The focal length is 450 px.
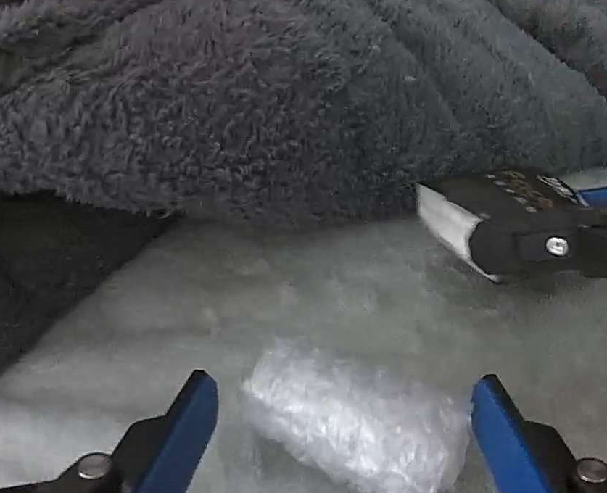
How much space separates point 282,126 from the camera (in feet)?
0.479

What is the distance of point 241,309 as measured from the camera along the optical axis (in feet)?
0.581

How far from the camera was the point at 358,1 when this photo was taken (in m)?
0.173

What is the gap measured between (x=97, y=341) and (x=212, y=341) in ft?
0.159

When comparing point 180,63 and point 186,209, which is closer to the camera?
point 180,63

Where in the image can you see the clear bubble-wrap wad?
(356, 440)

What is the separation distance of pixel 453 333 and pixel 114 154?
13.2cm

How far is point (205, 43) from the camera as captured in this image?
0.421 ft

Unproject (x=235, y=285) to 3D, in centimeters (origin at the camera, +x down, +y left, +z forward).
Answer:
(1.6, 2.9, 18.8)

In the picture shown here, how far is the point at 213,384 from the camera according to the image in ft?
0.381

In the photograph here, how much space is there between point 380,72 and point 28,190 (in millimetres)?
135

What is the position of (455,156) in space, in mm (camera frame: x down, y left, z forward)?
(-43, -71, 198)

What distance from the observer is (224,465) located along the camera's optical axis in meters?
0.120

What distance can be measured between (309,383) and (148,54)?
10.3 cm

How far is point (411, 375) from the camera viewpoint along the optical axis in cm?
14.6

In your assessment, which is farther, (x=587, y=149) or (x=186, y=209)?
(x=587, y=149)

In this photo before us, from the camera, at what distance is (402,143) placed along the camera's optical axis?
18.1cm

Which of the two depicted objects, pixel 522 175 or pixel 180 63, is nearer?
pixel 180 63
